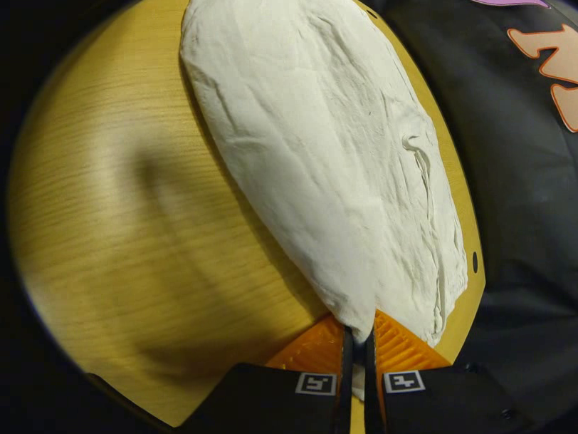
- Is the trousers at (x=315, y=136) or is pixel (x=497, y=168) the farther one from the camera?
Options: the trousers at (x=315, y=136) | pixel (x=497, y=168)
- pixel (x=497, y=168)
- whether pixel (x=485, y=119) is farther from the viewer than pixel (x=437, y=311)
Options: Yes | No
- Yes
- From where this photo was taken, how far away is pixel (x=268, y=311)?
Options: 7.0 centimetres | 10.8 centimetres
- 10.8 centimetres
